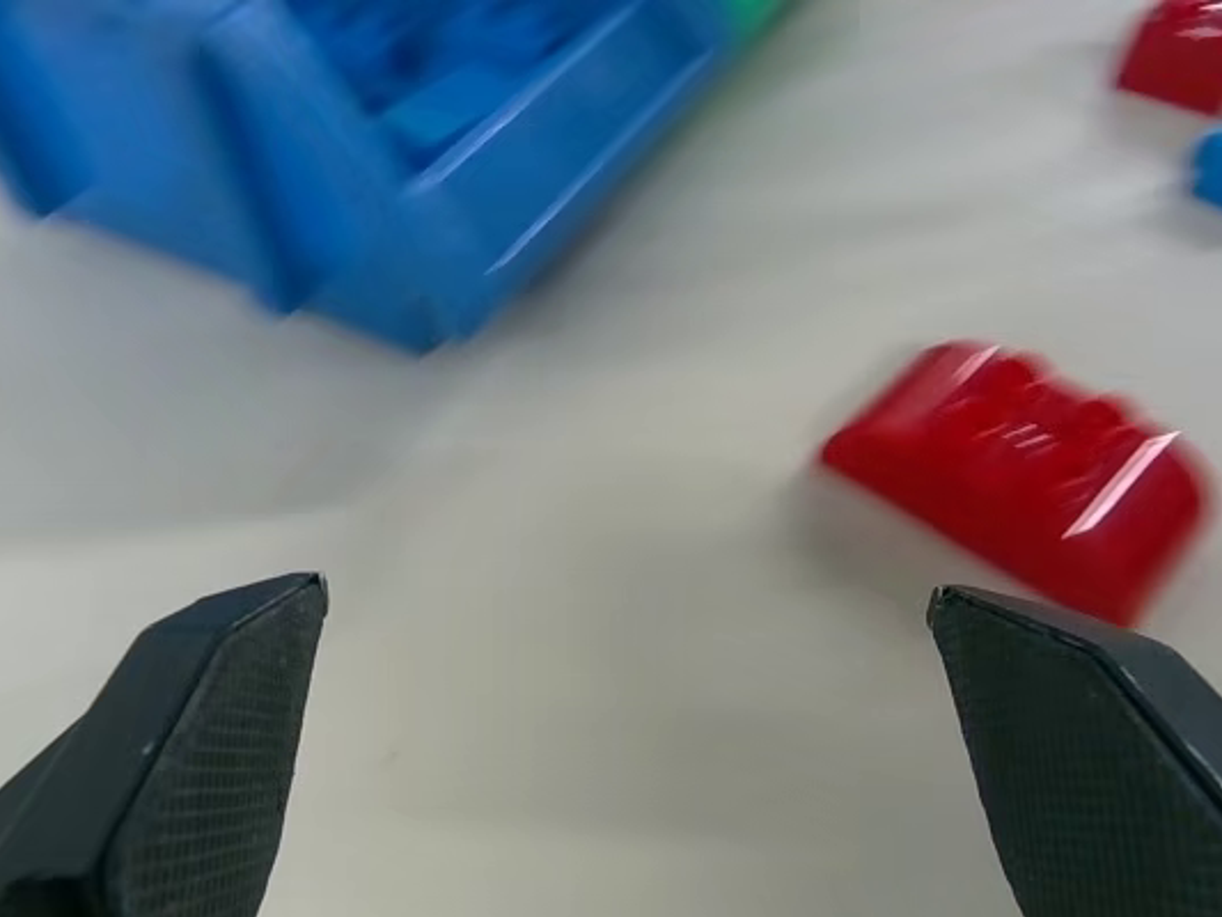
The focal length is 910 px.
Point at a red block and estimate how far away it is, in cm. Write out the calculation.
Pixel: (1042, 475)
Opposite edges: (893, 385), (1178, 555)
Size in pixels = √((1178 − 893)² + (555 − 385)²) = 332 px
Physical size ≈ 5.7 cm
Distance = focal length × physical size / size in pixels = 910 × 5.7 / 332 = 15.6 cm
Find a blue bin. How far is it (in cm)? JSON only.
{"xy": [379, 161], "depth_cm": 17.0}
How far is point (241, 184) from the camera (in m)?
0.19
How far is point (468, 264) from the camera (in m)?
0.18
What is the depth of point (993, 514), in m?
0.15
